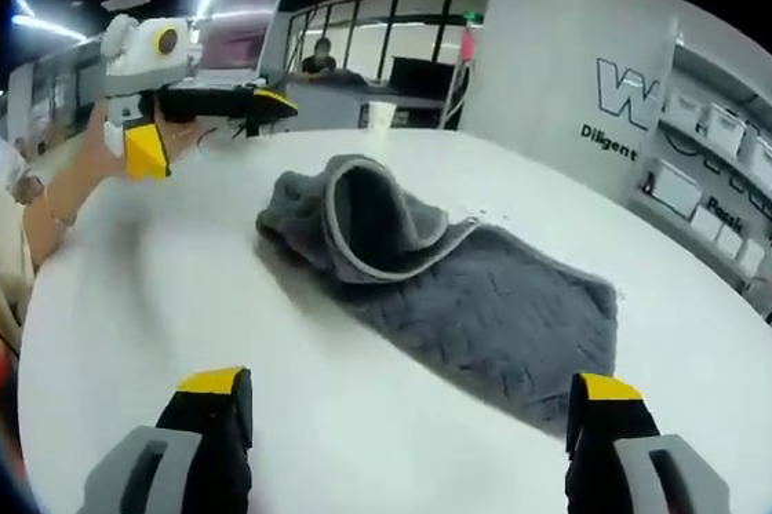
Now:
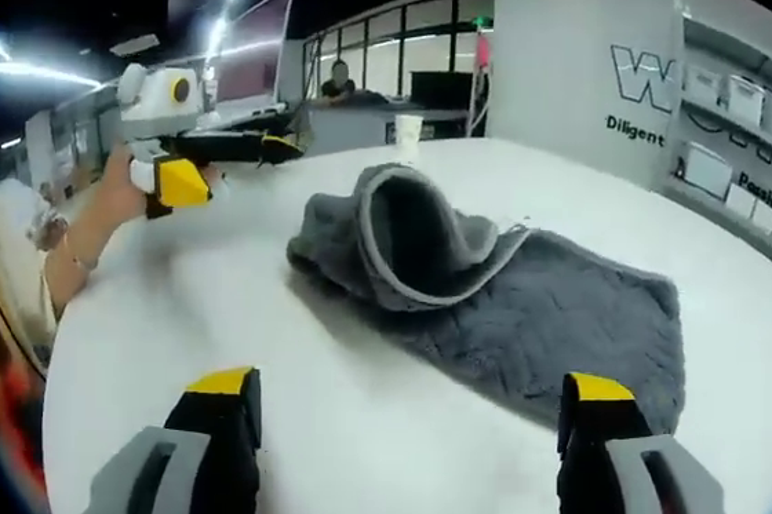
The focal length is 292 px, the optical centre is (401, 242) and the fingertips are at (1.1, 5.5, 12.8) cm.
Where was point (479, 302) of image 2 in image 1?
[424, 282]
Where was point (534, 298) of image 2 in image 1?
[476, 283]
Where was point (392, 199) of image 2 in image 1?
[353, 186]
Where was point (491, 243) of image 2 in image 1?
[441, 231]
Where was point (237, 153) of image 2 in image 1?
[224, 108]
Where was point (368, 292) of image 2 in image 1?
[328, 265]
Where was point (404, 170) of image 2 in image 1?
[367, 161]
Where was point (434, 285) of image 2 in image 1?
[385, 262]
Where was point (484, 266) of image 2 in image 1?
[432, 250]
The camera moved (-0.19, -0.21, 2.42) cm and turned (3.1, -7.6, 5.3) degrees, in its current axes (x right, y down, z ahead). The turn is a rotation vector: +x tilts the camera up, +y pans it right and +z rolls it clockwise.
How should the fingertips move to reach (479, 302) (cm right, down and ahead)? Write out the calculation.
In image 1: (424, 282)
Lens distortion: too large to triangulate
Estimated depth ≈ 18.9 cm
Right of the camera ≈ 5.2 cm
Down from the camera ≈ 4.1 cm
From the fingertips = (right, down, depth) - fingertips = (5.2, 4.1, 18.9) - (1.1, 5.5, 12.8) = (4.1, -1.4, 6.1) cm
Would the fingertips close on that exact spot? no
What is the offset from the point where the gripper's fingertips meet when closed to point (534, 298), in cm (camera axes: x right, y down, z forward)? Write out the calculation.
In image 1: (476, 283)
Lens distortion: too large to triangulate
Estimated depth ≈ 18.9 cm
Right of the camera ≈ 9.4 cm
Down from the camera ≈ 4.0 cm
From the fingertips = (right, down, depth) - fingertips = (9.4, 4.0, 18.9) - (1.1, 5.5, 12.8) = (8.3, -1.5, 6.1) cm
Would the fingertips close on that exact spot? no
